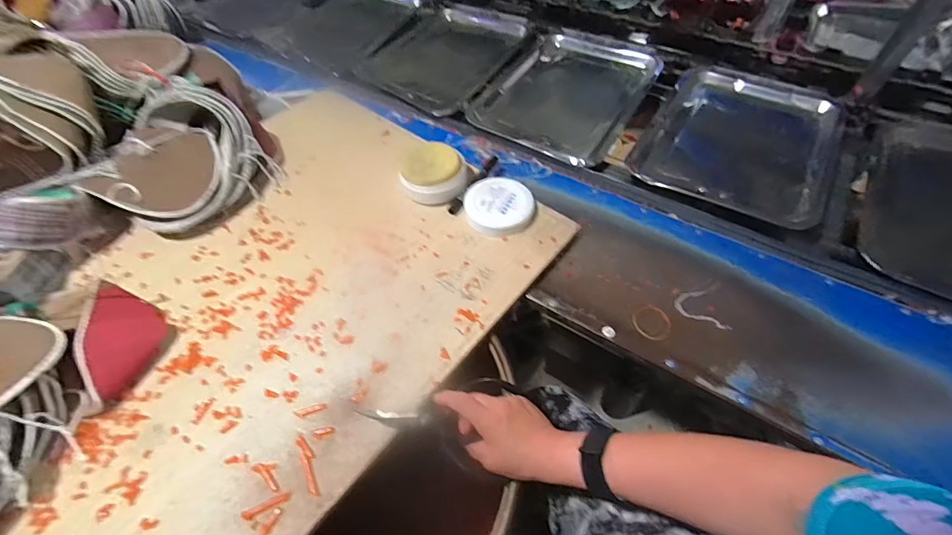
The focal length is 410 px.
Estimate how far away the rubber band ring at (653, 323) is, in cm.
53.8
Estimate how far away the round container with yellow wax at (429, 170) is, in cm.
64.6
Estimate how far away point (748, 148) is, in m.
0.67
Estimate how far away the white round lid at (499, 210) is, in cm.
62.4
